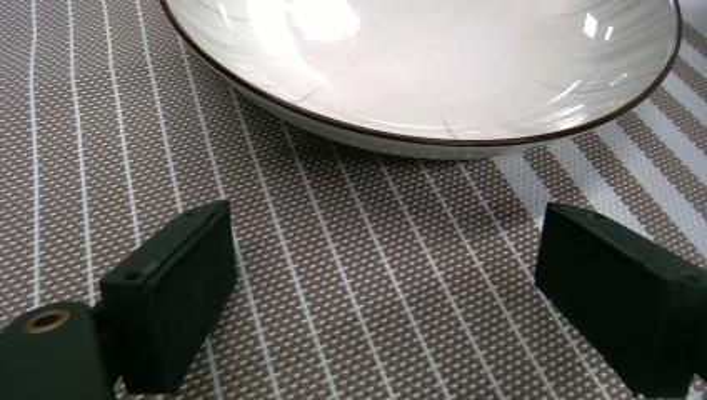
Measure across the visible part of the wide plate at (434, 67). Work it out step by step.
Real size ≈ 12.1 cm
Edge pixels: (227, 80), (662, 80)
Size in pixels = 662 - 227 = 435 px
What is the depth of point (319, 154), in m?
0.12
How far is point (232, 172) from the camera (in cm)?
11.4
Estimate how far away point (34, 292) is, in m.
0.09
